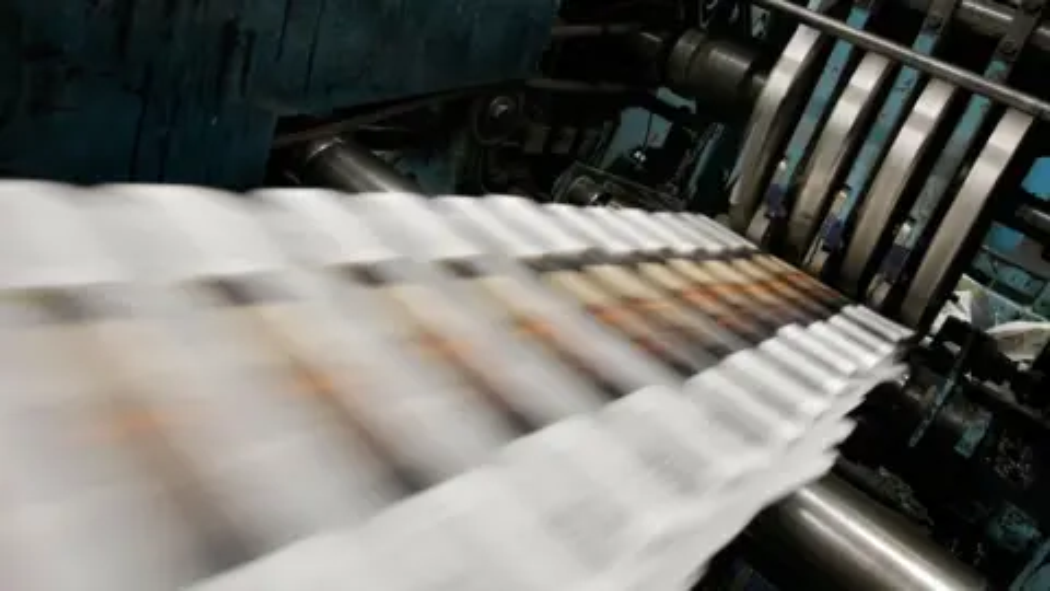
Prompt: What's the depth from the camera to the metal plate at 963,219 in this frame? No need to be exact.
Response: 1.6 m from the camera.

